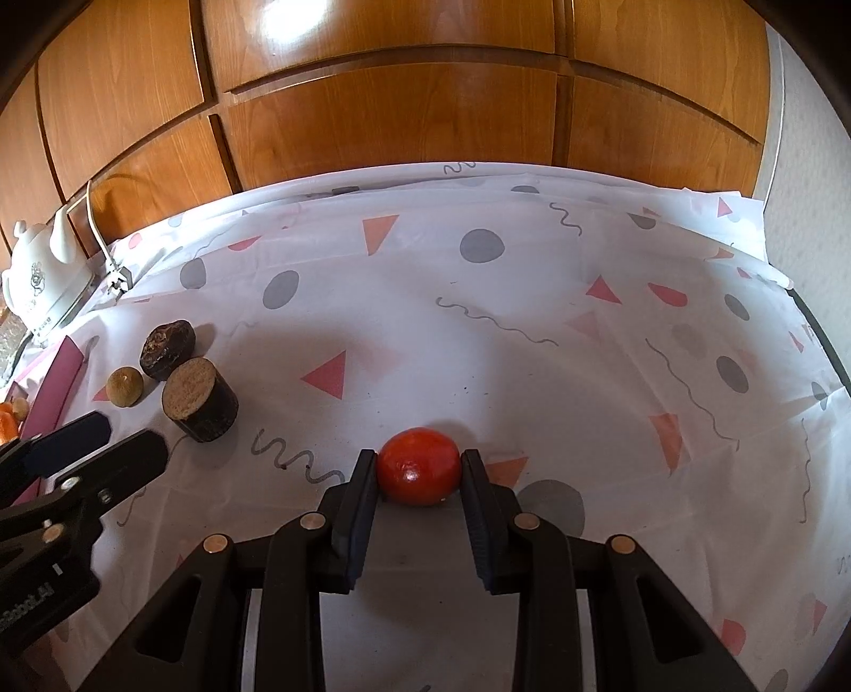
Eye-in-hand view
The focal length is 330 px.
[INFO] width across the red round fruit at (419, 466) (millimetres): 29
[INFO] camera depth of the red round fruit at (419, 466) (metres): 0.104
